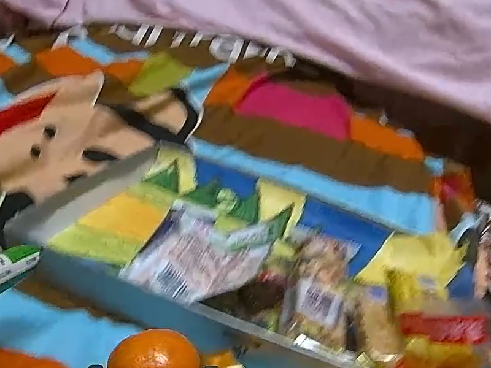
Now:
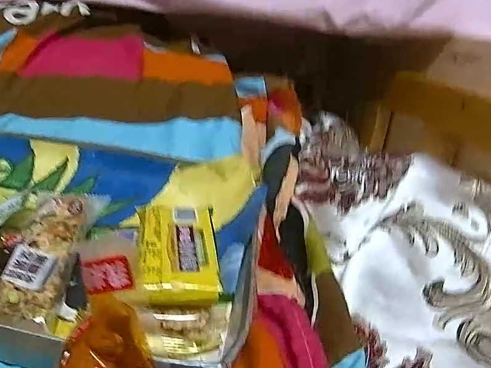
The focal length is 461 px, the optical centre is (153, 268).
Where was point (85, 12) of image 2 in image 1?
[290, 63]
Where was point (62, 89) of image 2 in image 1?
[278, 134]
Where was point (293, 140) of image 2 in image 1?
[475, 225]
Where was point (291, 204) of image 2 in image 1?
[487, 286]
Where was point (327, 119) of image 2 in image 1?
[489, 209]
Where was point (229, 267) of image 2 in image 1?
hidden
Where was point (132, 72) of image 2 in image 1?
[341, 133]
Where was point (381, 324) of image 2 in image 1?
out of view
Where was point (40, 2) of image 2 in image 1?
[245, 41]
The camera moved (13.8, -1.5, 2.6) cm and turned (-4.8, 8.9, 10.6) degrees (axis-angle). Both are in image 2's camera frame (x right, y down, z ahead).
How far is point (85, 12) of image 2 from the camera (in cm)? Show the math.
In image 1: (290, 63)
Lens distortion: too large to triangulate
Estimated depth: about 55.6 cm
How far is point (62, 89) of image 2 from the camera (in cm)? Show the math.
In image 1: (278, 134)
Lens distortion: too large to triangulate
Estimated depth: about 49.4 cm
